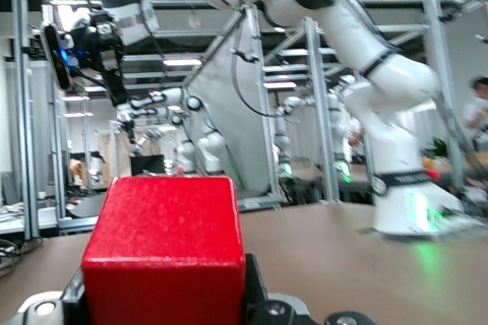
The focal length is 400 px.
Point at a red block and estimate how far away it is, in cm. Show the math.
Position in the image: (164, 262)
Edges: (82, 270), (244, 270)
Size in pixels = 244 - 82 = 162 px
Physical size ≈ 4.9 cm
Depth = focal length * physical size / size in pixels = 400 * 4.9 / 162 = 12.1 cm
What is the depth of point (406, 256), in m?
0.767
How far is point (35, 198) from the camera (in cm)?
142.7
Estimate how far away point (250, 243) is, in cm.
104.0
